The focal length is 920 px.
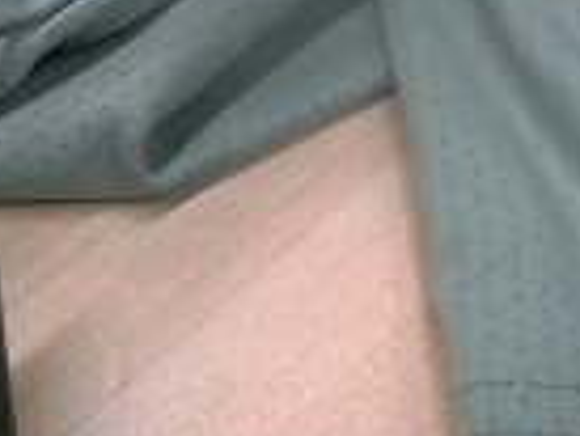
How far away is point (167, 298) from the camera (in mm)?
109

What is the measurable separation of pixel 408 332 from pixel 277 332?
1.5cm

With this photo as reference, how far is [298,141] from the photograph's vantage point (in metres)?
0.122

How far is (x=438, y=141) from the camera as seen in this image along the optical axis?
0.116 m

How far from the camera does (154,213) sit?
0.379 feet

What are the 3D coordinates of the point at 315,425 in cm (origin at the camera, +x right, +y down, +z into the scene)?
(0.3, 2.3, 10.2)

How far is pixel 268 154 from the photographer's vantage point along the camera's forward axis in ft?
0.395

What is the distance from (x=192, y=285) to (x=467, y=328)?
0.033 metres

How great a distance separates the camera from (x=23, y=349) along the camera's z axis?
10.6 centimetres

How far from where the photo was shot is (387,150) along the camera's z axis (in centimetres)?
12.1

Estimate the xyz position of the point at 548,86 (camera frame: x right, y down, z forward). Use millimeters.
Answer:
(33, -17, 119)

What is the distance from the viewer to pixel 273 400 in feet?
0.338

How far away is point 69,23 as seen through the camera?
112 mm

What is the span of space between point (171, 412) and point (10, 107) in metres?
0.043

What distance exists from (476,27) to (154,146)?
0.047 metres

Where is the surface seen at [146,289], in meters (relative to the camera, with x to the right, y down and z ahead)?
(-0.017, 0.009, 0.110)
